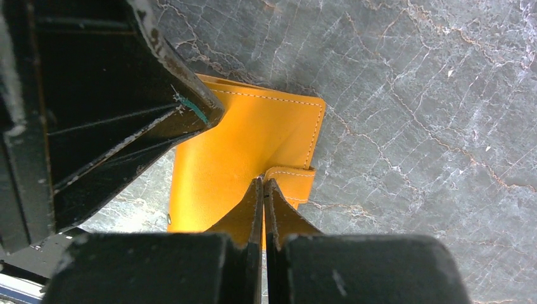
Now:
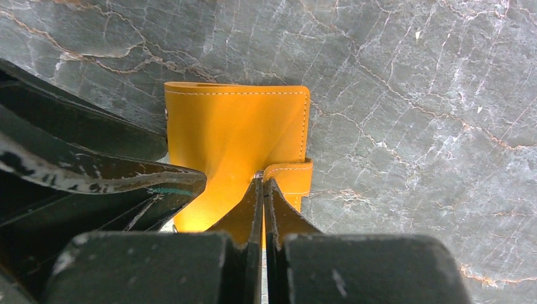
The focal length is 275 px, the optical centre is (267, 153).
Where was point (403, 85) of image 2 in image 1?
[426, 117]
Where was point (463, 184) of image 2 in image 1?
[459, 213]
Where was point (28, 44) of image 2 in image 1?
hidden
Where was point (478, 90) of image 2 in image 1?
[490, 130]
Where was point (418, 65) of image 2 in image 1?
[444, 101]
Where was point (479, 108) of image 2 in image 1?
[488, 147]
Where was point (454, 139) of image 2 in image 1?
[461, 172]
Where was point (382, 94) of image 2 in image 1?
[407, 122]
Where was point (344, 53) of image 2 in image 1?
[381, 80]
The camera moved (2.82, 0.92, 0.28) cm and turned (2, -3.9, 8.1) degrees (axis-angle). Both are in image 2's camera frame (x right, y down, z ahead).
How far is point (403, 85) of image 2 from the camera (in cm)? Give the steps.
In image 1: (426, 117)
Lens distortion: small
Without the rotation = (426, 117) rotated by (-2, 3.9, -8.1) degrees = (445, 101)
Disparity in x = 445 - 403 = 42 px
Pixels from centre = 445 - 267 = 178 px
Depth = (focal length * move right - pixels from centre * move ahead) / disparity = (275 * 2.82 - 178 * 0.28) / 42 = (775.5 - 49.84) / 42 = 725.66 / 42 = 17.3 cm
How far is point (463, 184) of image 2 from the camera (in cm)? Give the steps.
In image 1: (459, 213)
Lens distortion: small
Without the rotation = (459, 213) rotated by (-2, 3.9, -8.1) degrees = (498, 196)
Disparity in x = 498 - 463 = 35 px
Pixels from centre = 498 - 267 = 231 px
Depth = (focal length * move right - pixels from centre * move ahead) / disparity = (275 * 2.82 - 231 * 0.28) / 35 = (775.5 - 64.68) / 35 = 710.82 / 35 = 20.3 cm
